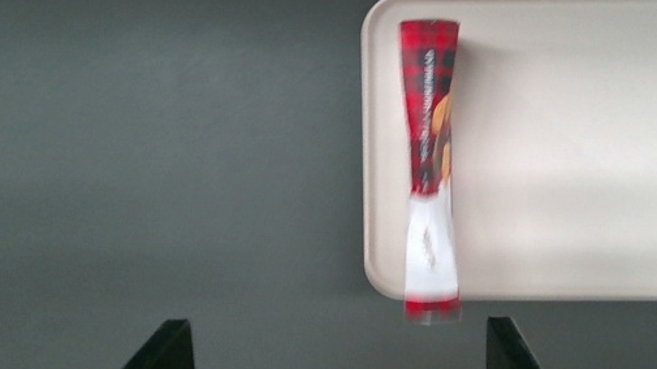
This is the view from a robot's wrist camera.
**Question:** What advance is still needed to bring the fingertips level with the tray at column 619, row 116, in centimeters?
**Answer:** approximately 27.8 centimeters

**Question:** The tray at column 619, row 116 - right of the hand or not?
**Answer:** yep

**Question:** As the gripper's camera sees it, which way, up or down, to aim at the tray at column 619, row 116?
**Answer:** up

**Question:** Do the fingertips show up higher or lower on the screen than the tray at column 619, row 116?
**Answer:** lower

